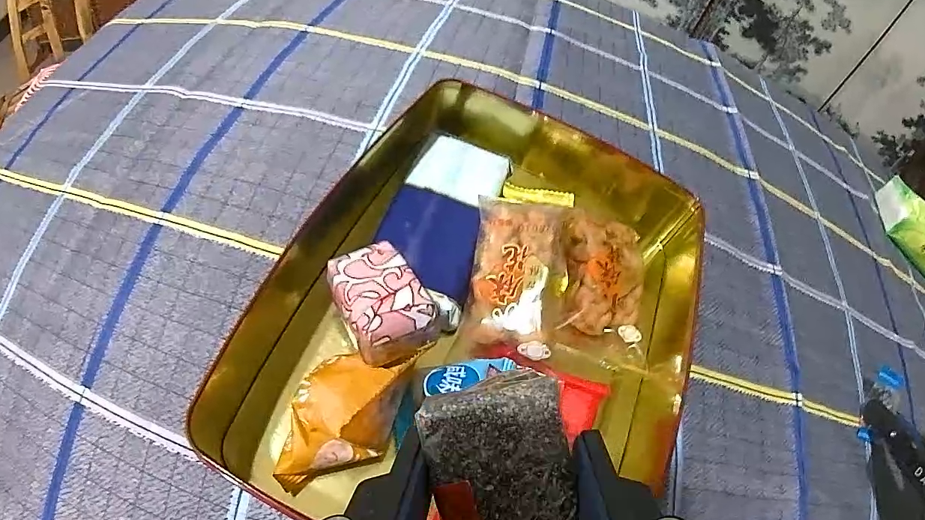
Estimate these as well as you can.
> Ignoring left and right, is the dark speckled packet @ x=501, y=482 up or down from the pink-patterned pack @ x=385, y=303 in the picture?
down
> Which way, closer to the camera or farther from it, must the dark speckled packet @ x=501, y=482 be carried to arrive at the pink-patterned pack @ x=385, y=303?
farther
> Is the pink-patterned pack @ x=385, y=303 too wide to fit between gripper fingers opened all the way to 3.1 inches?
nope
